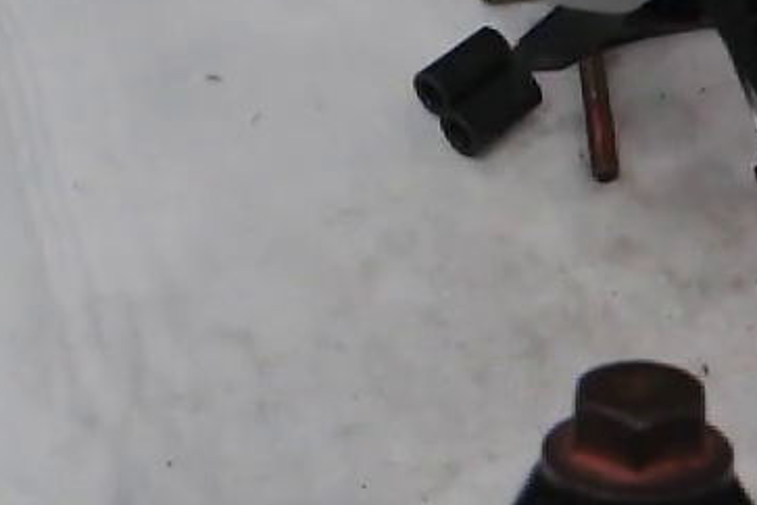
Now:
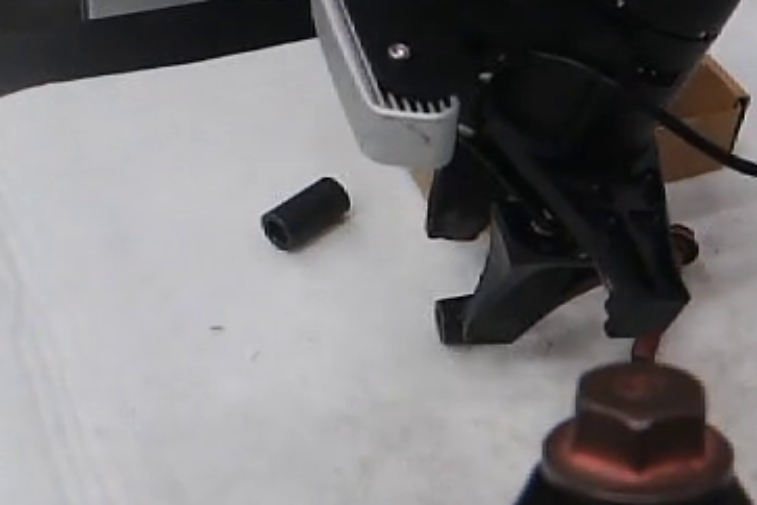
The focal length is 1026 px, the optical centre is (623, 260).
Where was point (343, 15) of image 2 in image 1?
moved
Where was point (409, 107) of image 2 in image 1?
moved
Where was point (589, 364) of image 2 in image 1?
[621, 182]
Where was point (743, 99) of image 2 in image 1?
out of view
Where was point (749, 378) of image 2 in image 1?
out of view
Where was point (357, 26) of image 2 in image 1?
moved
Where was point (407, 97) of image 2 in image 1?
moved
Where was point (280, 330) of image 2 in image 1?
[285, 91]
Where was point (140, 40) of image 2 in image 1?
out of view
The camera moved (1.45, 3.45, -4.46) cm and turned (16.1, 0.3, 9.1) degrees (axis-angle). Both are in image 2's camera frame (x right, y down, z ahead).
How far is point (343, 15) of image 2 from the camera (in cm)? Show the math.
In image 1: it moved, so can't triangulate
Depth ≈ 25.8 cm
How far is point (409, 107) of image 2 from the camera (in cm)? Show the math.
In image 1: it moved, so can't triangulate
Depth ≈ 25.6 cm
